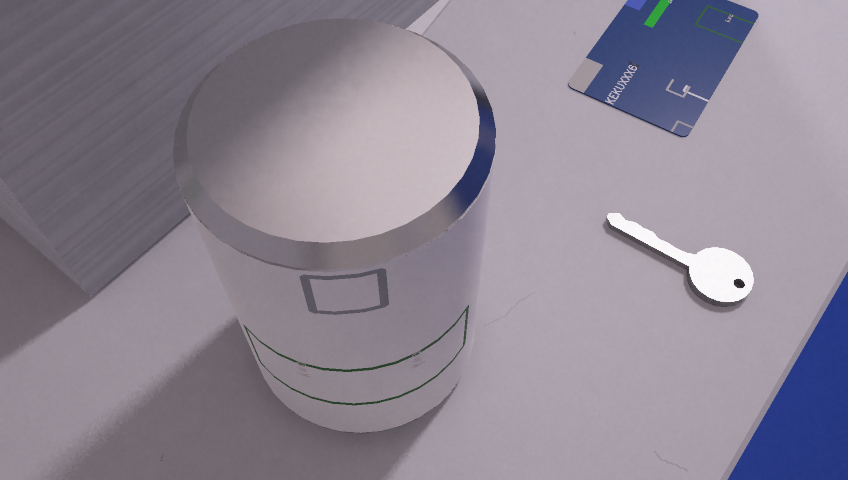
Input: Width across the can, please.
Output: 71 mm.
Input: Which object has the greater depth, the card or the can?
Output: The card.
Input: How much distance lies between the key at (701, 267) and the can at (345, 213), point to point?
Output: 164 mm.
